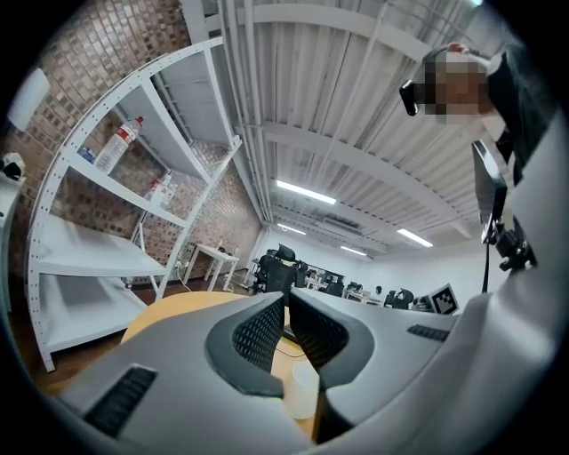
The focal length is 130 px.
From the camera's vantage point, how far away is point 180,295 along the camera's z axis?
417 millimetres

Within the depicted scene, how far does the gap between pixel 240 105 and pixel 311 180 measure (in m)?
1.961

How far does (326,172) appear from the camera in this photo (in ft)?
8.012

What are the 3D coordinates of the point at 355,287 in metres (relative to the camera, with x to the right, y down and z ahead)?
(2.097, 1.828, 3.618)

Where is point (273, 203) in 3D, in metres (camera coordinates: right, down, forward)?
(-0.423, -0.818, 4.424)

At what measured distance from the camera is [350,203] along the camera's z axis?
3058 millimetres

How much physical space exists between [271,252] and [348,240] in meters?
2.505

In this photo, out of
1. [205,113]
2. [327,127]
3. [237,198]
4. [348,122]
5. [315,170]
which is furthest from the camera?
[237,198]

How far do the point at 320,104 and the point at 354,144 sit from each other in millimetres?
742

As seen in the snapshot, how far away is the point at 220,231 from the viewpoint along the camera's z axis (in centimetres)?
257.1

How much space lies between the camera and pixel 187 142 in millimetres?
1118

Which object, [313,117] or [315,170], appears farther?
[315,170]

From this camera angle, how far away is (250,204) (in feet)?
11.899

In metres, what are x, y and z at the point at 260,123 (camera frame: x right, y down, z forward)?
(-0.335, -1.338, 1.464)

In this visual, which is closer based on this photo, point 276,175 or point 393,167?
point 393,167

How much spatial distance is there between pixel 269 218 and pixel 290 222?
696 millimetres

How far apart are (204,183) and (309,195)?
1691mm

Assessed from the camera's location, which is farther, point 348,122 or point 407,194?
point 407,194

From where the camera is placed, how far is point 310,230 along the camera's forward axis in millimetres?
4349

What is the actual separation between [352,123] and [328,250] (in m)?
3.564

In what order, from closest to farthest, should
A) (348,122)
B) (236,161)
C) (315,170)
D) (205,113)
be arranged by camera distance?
(205,113) < (348,122) < (236,161) < (315,170)

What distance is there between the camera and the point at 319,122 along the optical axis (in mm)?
1555

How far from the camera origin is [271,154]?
2.439m
